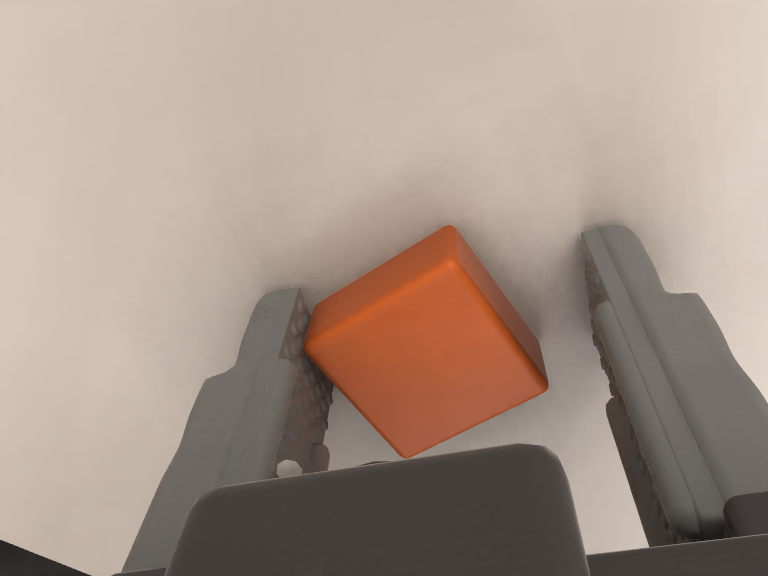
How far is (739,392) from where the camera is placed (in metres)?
0.10

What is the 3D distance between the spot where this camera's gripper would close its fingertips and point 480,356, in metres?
0.02

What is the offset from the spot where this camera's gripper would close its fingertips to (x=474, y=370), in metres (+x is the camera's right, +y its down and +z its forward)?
(0.004, 0.012, -0.014)

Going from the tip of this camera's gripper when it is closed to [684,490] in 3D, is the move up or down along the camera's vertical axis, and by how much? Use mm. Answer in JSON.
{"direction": "down", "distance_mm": 19}

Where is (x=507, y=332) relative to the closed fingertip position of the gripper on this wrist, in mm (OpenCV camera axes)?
(10, 4, -18)

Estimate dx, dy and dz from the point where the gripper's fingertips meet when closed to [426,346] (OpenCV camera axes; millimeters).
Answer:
(-6, 7, -16)

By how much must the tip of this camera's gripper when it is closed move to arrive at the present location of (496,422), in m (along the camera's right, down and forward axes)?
(0.013, 0.028, 0.016)

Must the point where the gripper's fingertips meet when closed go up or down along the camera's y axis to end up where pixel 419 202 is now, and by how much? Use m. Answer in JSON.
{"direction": "up", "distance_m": 0.023}

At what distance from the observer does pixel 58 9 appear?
0.13 meters

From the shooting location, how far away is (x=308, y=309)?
0.524 feet

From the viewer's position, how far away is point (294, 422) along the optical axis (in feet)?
0.44

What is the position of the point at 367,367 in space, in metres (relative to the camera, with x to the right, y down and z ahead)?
(-0.003, 0.016, 0.145)

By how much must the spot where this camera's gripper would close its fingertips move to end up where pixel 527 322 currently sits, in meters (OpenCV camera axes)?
(0.018, 0.003, 0.001)

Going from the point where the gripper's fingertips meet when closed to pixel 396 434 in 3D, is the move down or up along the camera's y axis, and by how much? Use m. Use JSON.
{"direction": "down", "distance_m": 0.027}

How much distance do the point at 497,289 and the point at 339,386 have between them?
39 mm

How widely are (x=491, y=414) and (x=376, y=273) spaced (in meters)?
0.04

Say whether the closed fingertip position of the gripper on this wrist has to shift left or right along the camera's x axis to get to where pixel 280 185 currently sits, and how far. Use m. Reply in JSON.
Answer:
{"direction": "left", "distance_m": 0.036}

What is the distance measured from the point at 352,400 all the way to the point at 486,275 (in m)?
0.04

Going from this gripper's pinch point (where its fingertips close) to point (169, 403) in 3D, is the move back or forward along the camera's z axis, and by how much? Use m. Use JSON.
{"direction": "forward", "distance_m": 0.019}

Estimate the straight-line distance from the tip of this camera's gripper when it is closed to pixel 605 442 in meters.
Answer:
0.06
